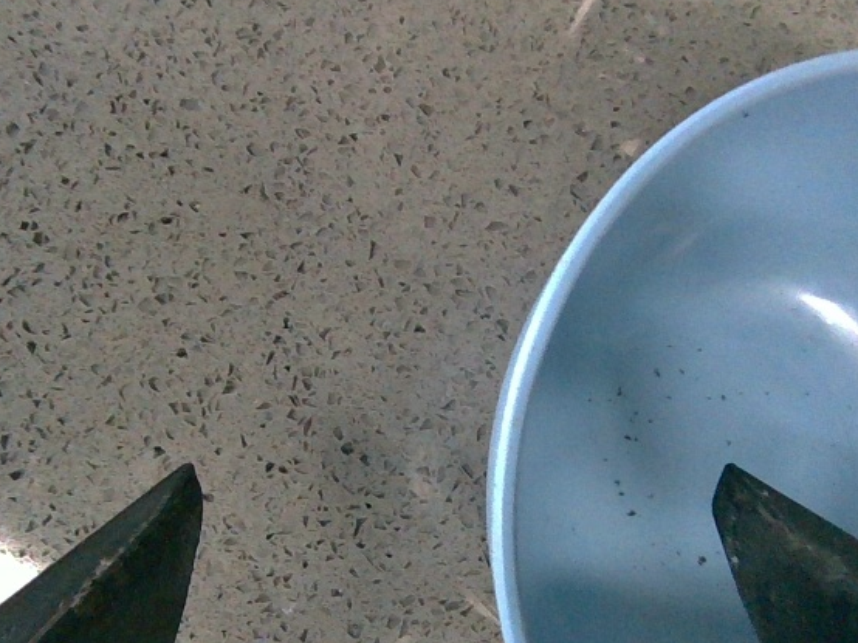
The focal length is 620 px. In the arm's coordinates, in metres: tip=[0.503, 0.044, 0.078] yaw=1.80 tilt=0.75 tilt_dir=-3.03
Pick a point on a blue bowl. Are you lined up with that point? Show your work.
Blue bowl: at (706, 378)
Going straight down, the gripper lands at: (450, 486)
Error right in the image ~ 0.067 m
Error up in the image ~ 0.026 m
Image right, in the arm's axes = (cos(yaw), sin(yaw)) = (cos(1.80), sin(1.80)) = (-0.227, 0.974)
Image up, in the arm's axes = (-sin(yaw), cos(yaw)) = (-0.974, -0.227)
Move = error right * image right + error up * image up = 0.067 * (-0.227, 0.974) + 0.026 * (-0.974, -0.227) = (-0.041, 0.059) m
New position = tip + move = (0.503, 0.044) + (-0.041, 0.059) = (0.462, 0.103) m
Length of the move = sqrt((-0.041)**2 + 0.059**2) = 0.072 m
Lined up (within 0.02 m)? 0.072 >= 0.02, so no
